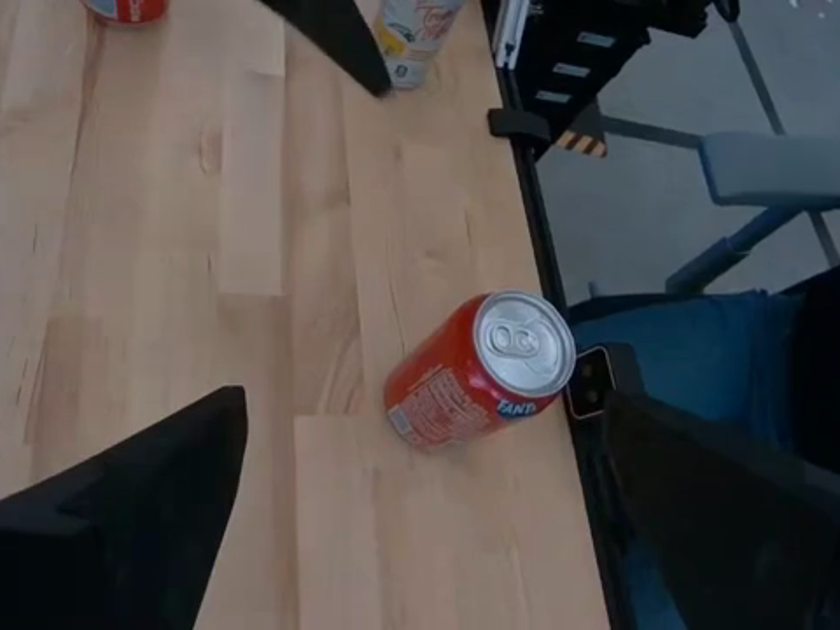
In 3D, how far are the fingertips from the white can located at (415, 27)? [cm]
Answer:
39.1 cm away.
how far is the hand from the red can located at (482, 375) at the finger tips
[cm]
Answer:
Approximately 15.6 cm.
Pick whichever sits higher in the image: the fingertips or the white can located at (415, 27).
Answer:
In the image, the white can located at (415, 27) appears higher than the fingertips.
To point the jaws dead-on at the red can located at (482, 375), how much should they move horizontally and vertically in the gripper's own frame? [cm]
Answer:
You'd move 3.3 cm right and 5.8 cm down.
